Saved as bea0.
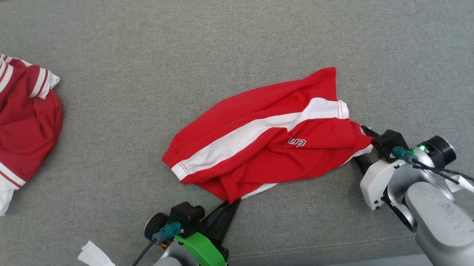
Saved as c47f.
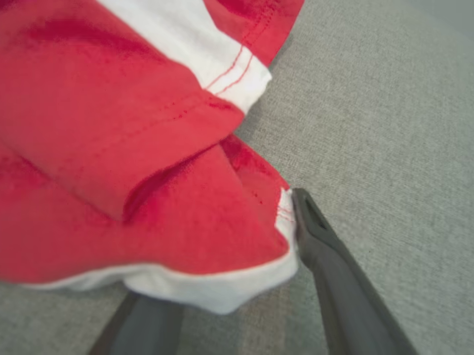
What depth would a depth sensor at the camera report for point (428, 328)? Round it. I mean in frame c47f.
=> 4 in
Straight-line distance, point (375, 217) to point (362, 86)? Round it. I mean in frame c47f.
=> 3 in
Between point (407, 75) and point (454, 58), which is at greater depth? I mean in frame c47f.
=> point (454, 58)
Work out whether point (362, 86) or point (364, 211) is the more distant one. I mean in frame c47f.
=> point (362, 86)
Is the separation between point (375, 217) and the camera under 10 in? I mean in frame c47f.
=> yes
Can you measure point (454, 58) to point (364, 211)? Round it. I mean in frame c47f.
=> 7 in
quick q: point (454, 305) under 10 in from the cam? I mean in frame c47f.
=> yes
